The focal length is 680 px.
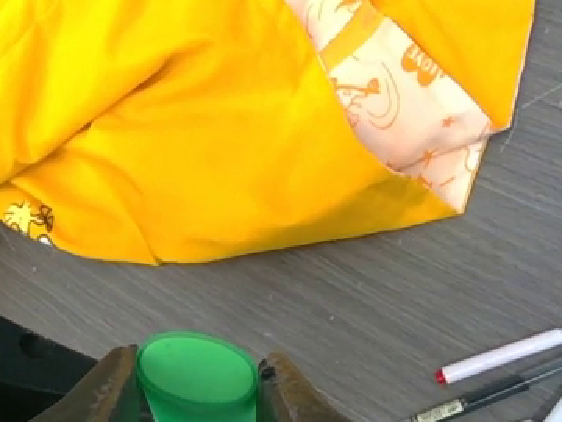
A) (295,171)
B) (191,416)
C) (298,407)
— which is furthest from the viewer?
(295,171)

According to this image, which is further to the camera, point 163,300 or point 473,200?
point 163,300

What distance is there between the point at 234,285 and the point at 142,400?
0.313 metres

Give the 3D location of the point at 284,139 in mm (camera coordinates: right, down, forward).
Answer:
(1, -45, 445)

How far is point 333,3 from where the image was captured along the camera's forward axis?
477mm

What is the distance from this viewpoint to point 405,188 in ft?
1.314

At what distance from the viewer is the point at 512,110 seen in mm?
438

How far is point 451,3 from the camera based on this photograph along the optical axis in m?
0.457

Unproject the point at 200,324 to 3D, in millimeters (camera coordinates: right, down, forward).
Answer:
(-55, 77, 450)

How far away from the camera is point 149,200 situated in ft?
1.415

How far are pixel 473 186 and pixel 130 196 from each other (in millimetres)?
217

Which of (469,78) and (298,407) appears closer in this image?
(298,407)

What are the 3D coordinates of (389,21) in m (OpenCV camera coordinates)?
(0.068, -0.121, 0.460)

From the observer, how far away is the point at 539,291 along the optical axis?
0.399m

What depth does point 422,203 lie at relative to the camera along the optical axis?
417 mm

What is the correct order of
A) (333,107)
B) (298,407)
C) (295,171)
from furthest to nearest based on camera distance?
(333,107) > (295,171) > (298,407)

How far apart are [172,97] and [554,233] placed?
252 millimetres

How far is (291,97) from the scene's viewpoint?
466 mm

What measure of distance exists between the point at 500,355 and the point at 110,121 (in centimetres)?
28.8

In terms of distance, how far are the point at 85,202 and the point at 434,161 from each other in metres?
0.239

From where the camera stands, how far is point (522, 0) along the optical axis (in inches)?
17.40

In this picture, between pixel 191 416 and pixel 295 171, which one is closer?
pixel 191 416

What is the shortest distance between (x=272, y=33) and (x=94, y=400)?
38.3cm
